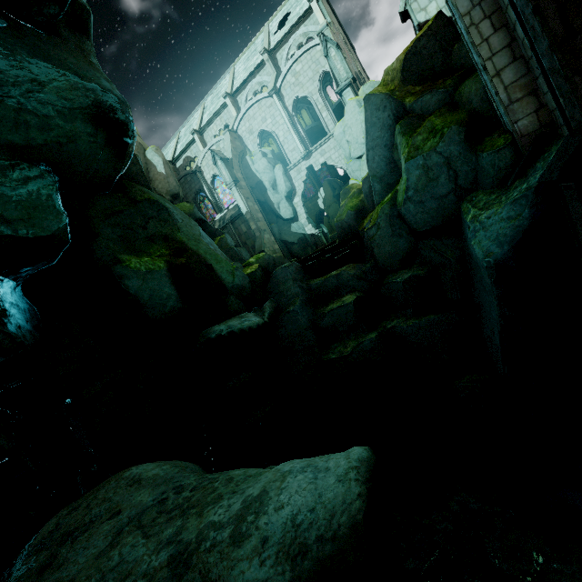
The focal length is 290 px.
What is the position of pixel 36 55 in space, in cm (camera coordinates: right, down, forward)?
(-594, -552, 680)

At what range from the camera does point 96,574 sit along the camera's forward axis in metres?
3.41

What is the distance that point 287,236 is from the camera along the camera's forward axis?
92.2 feet

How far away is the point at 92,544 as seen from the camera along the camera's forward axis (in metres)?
3.93

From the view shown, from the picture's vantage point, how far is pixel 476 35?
18.4 feet

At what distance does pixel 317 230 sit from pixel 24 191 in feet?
76.9

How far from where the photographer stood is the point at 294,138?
26.4 meters

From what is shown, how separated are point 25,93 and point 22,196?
7.35ft

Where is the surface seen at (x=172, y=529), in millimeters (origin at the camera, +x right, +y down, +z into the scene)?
(-1462, 2940, 3584)

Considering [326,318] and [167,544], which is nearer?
[167,544]

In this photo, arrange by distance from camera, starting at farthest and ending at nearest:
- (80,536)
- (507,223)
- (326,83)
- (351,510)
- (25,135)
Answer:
1. (326,83)
2. (25,135)
3. (507,223)
4. (80,536)
5. (351,510)

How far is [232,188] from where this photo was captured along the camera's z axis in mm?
26016

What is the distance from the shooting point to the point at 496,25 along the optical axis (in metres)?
5.45

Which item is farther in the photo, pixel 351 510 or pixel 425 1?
pixel 425 1

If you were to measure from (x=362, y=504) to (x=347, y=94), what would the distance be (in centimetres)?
2277

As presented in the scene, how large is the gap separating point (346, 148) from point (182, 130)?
31.5m

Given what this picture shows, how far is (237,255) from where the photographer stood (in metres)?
13.3

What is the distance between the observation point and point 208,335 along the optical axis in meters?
7.99

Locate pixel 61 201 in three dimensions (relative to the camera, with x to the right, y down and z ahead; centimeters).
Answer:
(-635, -248, 805)

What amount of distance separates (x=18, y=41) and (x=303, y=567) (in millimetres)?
11123

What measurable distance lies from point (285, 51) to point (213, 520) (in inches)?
1419

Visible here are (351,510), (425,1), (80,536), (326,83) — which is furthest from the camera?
(326,83)

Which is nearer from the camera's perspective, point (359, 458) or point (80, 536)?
point (359, 458)
